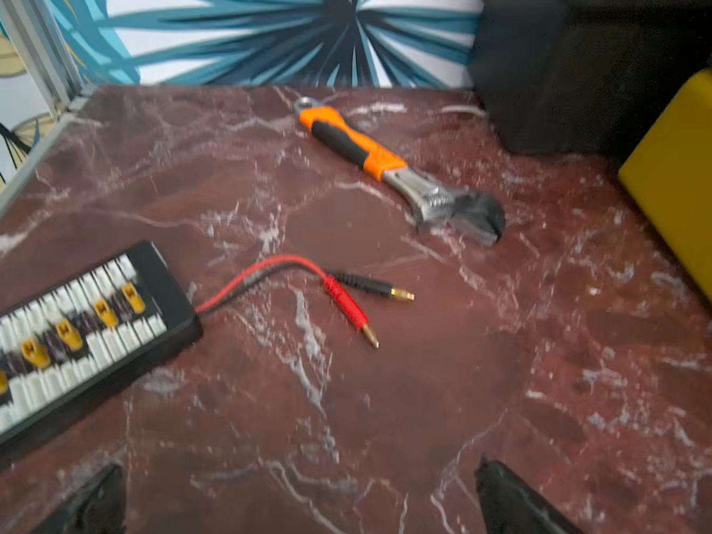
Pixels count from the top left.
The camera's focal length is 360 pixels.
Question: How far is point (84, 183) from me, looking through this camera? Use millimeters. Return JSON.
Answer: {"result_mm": 249}

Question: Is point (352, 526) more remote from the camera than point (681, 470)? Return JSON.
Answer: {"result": false}

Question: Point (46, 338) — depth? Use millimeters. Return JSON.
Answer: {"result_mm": 155}

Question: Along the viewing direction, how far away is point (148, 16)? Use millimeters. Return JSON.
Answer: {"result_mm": 336}

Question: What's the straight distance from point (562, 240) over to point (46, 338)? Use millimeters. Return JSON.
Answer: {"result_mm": 310}

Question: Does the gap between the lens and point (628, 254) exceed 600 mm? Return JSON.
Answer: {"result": false}

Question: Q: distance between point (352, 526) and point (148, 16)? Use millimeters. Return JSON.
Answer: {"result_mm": 438}

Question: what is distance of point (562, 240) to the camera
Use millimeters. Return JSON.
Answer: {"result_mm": 263}

